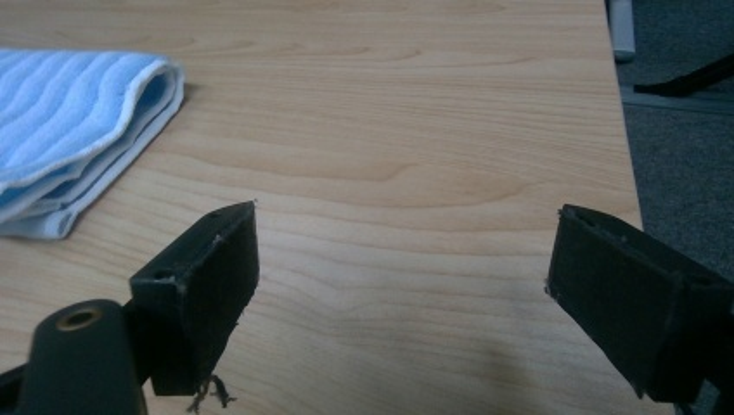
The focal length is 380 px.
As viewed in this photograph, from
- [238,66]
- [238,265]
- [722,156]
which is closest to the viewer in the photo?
[238,265]

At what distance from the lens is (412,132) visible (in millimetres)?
187

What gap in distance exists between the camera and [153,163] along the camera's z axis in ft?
0.634

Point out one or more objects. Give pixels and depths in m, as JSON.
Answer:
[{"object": "towel", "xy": [73, 121], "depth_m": 0.192}]

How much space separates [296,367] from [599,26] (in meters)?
0.259

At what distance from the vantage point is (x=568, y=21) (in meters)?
0.239

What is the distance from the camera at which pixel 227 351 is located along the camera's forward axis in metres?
0.127

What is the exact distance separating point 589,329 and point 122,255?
171 millimetres

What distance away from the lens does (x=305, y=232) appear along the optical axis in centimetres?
15.5

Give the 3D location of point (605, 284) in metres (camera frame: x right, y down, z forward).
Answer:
(0.049, 0.016, 0.077)

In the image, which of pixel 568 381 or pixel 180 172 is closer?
pixel 568 381

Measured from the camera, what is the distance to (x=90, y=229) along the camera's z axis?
170 millimetres

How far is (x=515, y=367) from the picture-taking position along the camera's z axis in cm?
11.5

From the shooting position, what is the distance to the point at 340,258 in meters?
0.146

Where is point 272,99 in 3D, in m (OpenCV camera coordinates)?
(-0.054, -0.062, 0.217)

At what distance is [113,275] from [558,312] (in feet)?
0.554

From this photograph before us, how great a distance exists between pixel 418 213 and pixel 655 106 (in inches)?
50.43

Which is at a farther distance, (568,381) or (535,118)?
(535,118)
